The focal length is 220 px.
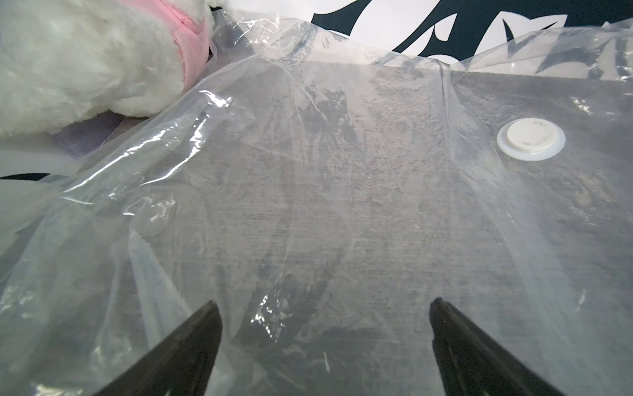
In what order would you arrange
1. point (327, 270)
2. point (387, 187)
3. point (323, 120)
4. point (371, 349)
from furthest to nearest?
point (323, 120)
point (387, 187)
point (327, 270)
point (371, 349)

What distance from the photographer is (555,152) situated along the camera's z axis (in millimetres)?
250

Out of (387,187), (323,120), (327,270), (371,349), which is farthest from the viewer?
(323,120)

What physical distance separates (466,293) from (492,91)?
0.334m

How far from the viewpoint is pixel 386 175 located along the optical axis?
225 millimetres

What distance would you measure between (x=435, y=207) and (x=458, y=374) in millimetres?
144

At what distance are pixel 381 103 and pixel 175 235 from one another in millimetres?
283

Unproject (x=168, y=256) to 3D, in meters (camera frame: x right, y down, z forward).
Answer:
(-0.113, 0.044, 0.167)

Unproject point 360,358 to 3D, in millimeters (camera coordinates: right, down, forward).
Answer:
(26, 94, 135)

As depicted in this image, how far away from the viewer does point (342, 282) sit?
161 mm

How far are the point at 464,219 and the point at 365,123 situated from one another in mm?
148

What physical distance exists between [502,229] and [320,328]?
174mm

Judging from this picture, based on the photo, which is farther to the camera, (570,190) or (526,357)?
(570,190)

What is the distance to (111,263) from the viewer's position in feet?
0.534

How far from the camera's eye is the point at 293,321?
0.145 meters

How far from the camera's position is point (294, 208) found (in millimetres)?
197

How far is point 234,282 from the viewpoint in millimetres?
159

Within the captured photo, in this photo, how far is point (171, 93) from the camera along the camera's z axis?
0.241 m

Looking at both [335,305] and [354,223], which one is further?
[354,223]

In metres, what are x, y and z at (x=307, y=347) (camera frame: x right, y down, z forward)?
(-0.006, 0.089, 0.137)

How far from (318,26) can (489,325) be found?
1.365 feet

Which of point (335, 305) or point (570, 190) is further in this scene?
point (570, 190)

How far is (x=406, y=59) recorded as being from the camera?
387 mm
